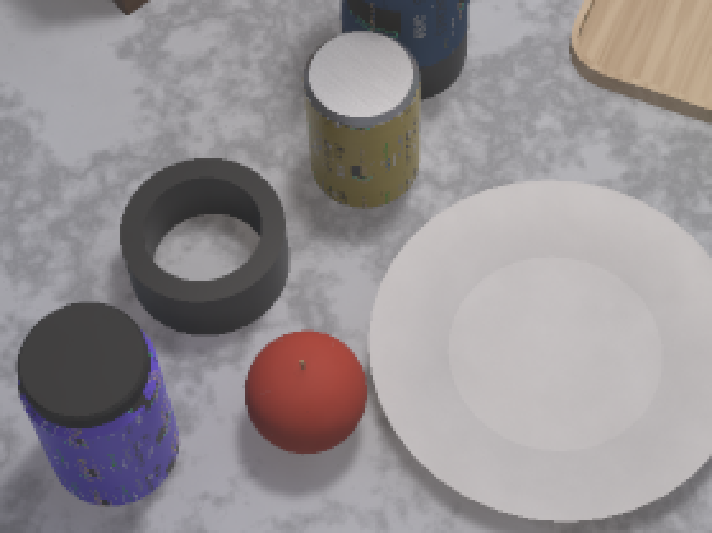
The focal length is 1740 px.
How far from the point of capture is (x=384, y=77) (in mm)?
1094

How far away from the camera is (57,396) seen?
3.193ft

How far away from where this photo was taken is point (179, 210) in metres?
1.16

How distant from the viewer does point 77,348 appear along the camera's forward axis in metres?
0.99
